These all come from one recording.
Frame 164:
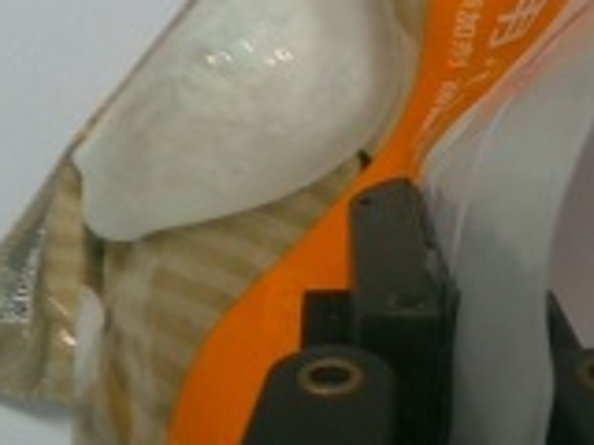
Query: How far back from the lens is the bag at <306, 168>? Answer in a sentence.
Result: The distance between the lens and the bag at <306, 168> is 0.171 meters.
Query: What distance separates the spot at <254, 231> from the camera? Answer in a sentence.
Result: The picture puts the spot at <254, 231> at a depth of 0.172 meters.
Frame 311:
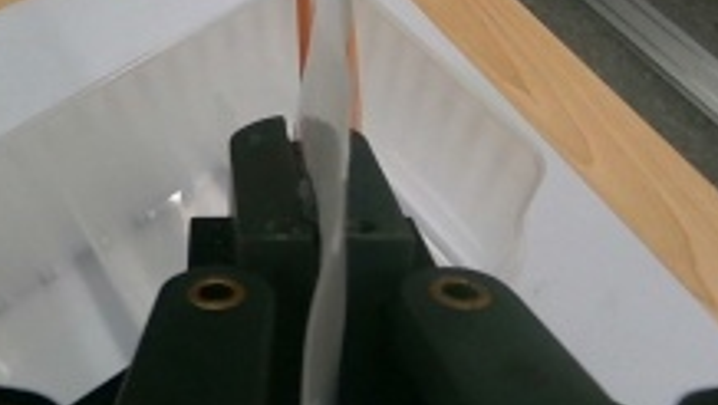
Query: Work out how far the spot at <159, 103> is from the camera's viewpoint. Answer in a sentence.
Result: The depth of the spot at <159, 103> is 0.289 meters.
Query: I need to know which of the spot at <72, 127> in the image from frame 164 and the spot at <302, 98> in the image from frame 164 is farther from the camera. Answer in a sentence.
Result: As for the spot at <72, 127> in the image from frame 164 and the spot at <302, 98> in the image from frame 164, the farther away is the spot at <72, 127> in the image from frame 164.
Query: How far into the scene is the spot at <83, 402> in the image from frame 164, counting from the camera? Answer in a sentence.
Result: The camera is separated from the spot at <83, 402> in the image from frame 164 by 0.187 meters.
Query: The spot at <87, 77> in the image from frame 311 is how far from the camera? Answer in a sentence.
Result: The spot at <87, 77> in the image from frame 311 appears at a camera distance of 0.380 meters.
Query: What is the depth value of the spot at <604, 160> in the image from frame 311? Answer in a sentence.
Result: The distance from the camera to the spot at <604, 160> in the image from frame 311 is 0.394 meters.
